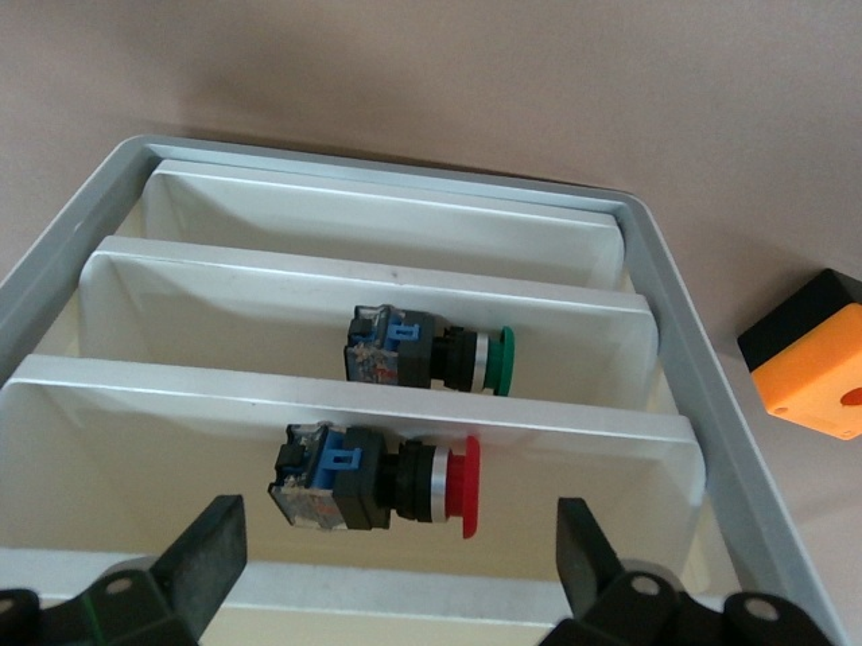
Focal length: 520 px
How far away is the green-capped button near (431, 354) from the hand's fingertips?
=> 3.6 inches
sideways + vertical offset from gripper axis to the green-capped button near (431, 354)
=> 0.3 inches to the right; 1.7 inches up
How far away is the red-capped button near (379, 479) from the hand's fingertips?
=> 1.4 inches
